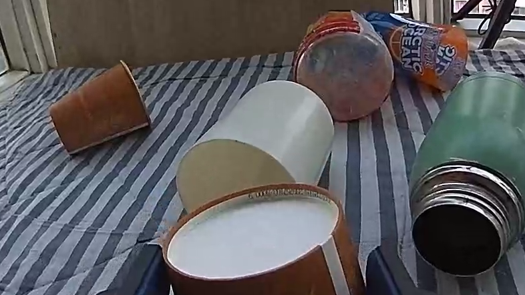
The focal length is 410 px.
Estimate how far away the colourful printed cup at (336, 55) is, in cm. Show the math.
Physical span ≈ 8.4 cm
Opposite edges: (309, 28), (382, 102)
Apparent span = √((382 - 309)² + (102 - 28)²) = 104 px
Distance = focal length × physical span / apparent span = 410 × 8.4 / 104 = 33.1 cm
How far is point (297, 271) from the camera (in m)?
0.090
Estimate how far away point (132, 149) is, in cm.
35.1
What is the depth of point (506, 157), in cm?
16.6
